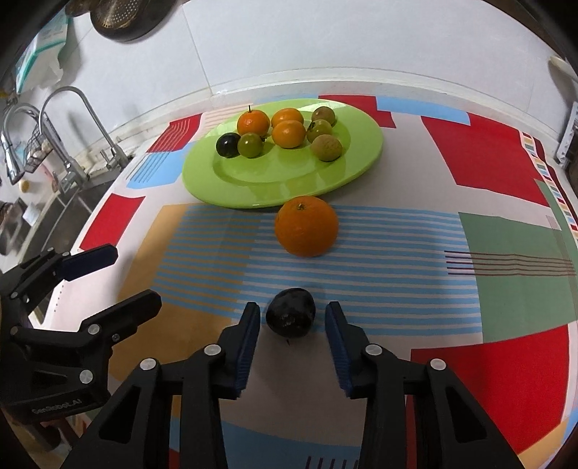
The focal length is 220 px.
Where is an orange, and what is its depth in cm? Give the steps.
Location: (306, 223)
Edges: (274, 226), (338, 226)
Apparent size = 338 - 274 = 64 px
True size ~ 4.0 cm
Distance from the camera = focal length * true size / apparent size = 220 * 4.0 / 64 = 13.8 cm
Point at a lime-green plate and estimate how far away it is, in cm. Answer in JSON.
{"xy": [267, 179], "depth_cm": 19.6}
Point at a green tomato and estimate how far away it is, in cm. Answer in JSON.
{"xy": [249, 145], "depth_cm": 20.7}
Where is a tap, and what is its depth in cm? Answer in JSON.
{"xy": [119, 155], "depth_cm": 32.7}
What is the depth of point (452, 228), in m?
0.142
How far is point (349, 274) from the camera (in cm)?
13.9
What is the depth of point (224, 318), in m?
0.135
